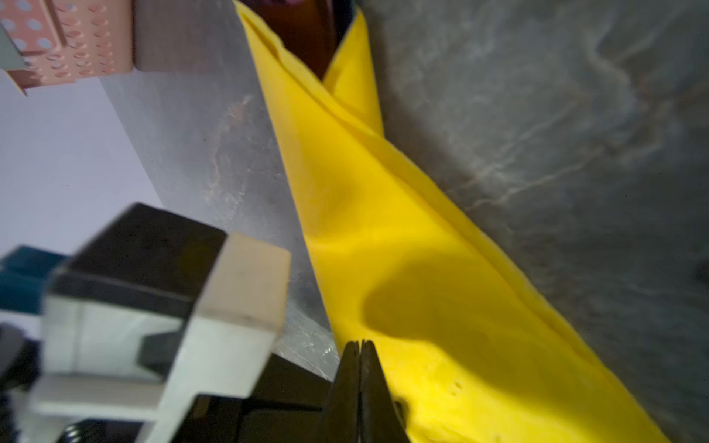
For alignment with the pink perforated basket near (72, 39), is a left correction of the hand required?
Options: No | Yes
Yes
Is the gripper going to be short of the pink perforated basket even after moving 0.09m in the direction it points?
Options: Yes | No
Yes
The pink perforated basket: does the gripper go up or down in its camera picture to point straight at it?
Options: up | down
up
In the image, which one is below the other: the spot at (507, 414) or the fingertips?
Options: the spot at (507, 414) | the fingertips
the spot at (507, 414)
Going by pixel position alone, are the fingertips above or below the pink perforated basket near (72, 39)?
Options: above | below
below
